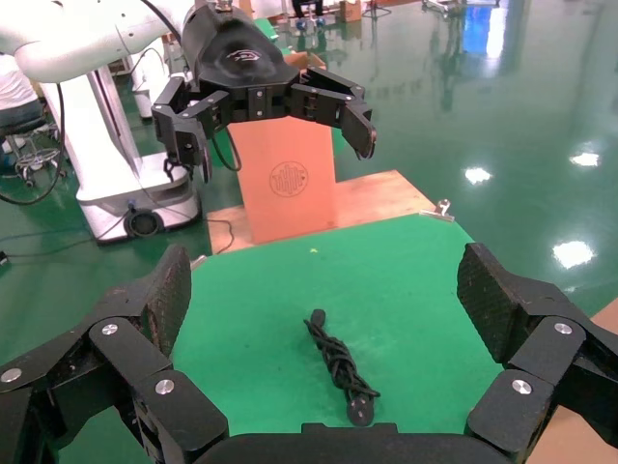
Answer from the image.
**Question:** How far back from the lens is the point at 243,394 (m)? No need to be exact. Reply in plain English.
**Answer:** I'd say 0.58 m.

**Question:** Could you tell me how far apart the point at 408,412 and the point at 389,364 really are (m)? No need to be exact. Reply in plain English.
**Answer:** roughly 0.08 m

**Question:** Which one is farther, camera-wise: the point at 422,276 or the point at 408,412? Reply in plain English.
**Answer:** The point at 422,276, I'd say.

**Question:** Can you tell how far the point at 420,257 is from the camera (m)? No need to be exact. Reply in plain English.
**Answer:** I'd say 0.82 m.

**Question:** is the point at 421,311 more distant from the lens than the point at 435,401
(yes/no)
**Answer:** Yes

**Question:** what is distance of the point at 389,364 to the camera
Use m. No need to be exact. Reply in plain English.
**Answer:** Roughly 0.61 m from the viewpoint.

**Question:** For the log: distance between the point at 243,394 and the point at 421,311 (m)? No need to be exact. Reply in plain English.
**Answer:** Roughly 0.32 m.

